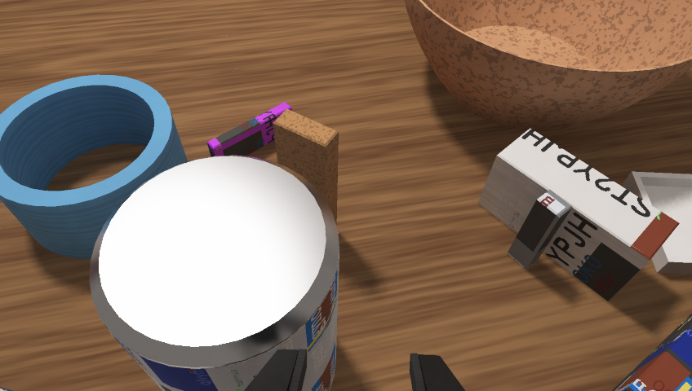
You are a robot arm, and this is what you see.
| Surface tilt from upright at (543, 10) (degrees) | 34 |
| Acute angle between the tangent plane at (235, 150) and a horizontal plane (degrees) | 90 |
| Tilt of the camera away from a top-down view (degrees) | 37 |
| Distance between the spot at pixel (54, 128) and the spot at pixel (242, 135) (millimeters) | 107 |
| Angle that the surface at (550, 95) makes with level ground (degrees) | 71 |
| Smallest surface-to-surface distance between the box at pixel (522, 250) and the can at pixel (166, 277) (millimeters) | 108 |
